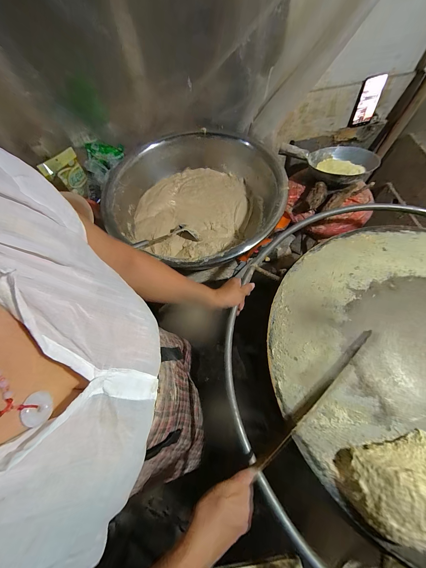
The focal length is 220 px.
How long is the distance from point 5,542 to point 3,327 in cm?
13.1

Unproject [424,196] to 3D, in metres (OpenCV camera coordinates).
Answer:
(0.843, -0.350, 0.890)

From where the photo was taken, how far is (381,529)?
1.057ft

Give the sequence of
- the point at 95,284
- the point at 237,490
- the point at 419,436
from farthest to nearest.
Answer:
1. the point at 419,436
2. the point at 237,490
3. the point at 95,284

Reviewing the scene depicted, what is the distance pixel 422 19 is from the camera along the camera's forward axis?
0.680 metres

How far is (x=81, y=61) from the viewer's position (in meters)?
0.708

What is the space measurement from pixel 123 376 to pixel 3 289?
12.6cm

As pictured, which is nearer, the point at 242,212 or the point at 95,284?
the point at 95,284

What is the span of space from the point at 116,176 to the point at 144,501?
1412mm

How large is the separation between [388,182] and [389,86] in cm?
35.6

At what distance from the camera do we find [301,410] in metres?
0.416

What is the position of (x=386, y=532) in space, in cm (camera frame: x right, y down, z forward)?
(24.7, 35.3, 31.9)

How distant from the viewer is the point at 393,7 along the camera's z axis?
0.626m

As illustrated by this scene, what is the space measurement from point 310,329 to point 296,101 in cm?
83.7

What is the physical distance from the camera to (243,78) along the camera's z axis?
0.748 m

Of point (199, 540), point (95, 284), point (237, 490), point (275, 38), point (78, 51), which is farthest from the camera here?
point (78, 51)

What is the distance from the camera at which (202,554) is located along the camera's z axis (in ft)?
0.927

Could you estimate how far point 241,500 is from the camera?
1.071 ft

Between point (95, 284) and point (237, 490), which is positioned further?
point (237, 490)

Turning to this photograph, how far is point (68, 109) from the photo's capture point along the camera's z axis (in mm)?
800

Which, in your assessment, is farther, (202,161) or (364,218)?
(202,161)

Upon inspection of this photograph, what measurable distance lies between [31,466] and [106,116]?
41.46 inches

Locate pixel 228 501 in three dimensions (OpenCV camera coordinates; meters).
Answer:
(0.021, 0.308, 0.318)
